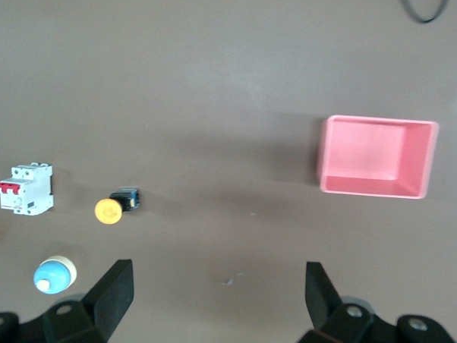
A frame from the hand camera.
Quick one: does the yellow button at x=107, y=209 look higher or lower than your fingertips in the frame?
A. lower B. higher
B
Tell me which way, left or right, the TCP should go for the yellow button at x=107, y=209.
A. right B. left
B
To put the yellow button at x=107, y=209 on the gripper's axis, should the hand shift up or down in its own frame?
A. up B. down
B
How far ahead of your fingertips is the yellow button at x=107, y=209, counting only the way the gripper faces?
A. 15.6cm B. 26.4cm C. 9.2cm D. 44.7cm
B
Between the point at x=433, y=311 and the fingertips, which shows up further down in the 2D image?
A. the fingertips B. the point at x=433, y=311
B
